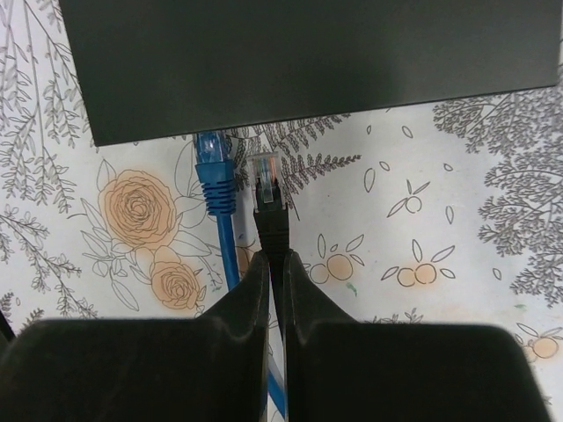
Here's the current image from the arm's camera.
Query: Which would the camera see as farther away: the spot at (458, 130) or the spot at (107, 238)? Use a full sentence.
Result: Of the spot at (458, 130) and the spot at (107, 238), the one with the larger depth is the spot at (107, 238).
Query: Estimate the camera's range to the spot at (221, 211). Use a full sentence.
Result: The distance from the camera to the spot at (221, 211) is 14.2 centimeters.
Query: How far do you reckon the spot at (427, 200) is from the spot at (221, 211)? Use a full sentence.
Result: A string stretched from the spot at (427, 200) to the spot at (221, 211) would measure 8.4 centimeters.
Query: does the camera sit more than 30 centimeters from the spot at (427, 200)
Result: No
